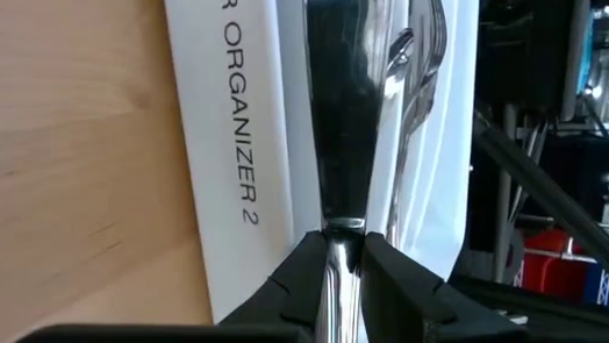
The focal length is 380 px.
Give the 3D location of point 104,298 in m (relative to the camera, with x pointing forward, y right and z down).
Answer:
(0.102, -0.056, 0.036)

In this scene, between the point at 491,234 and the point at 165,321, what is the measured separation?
0.718 metres

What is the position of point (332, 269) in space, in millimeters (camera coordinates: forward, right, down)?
(97, 7, 25)

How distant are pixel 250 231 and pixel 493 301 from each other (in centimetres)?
36.4

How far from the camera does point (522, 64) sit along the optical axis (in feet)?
2.081

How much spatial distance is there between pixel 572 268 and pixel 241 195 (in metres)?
2.003

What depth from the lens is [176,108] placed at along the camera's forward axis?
11.9 centimetres

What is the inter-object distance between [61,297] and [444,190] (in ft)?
1.069

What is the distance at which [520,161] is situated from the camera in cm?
34.4

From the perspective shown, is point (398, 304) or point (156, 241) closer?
point (398, 304)

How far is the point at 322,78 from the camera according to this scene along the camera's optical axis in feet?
0.289

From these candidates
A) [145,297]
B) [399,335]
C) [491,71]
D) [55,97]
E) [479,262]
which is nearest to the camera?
[399,335]

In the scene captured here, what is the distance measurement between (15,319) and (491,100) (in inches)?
28.55

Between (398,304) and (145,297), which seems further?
(145,297)

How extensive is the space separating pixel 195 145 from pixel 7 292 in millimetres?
58

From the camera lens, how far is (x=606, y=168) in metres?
2.405

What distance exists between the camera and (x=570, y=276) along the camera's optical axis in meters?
1.659

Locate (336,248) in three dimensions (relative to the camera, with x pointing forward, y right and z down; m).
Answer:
(0.097, 0.008, 0.020)

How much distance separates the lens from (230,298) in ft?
0.397

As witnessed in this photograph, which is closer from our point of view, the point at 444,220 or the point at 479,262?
the point at 444,220

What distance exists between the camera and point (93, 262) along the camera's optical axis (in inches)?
3.91

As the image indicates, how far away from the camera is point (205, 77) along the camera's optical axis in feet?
0.335

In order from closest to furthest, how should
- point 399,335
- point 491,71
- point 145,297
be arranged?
point 399,335 < point 145,297 < point 491,71
